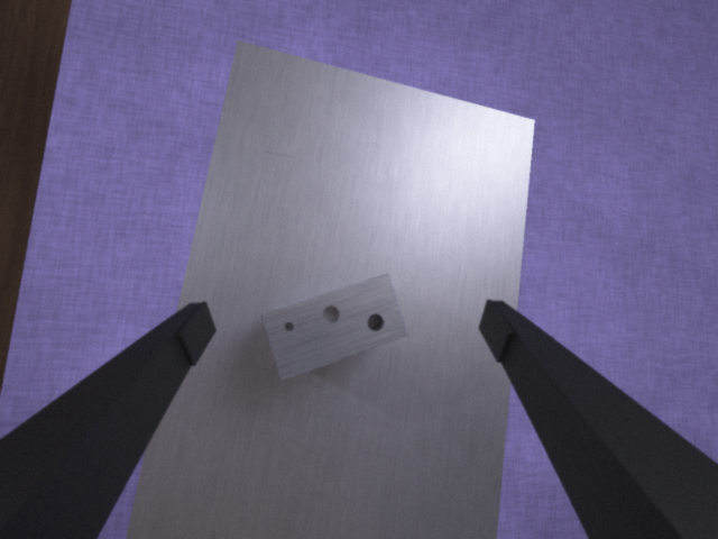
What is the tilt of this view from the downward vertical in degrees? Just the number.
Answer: 10
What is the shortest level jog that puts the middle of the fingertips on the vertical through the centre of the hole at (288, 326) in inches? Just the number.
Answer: 1
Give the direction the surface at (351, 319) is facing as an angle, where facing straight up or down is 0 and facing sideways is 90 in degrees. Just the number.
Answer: 0
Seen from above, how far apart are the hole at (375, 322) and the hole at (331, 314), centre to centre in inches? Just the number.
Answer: 1
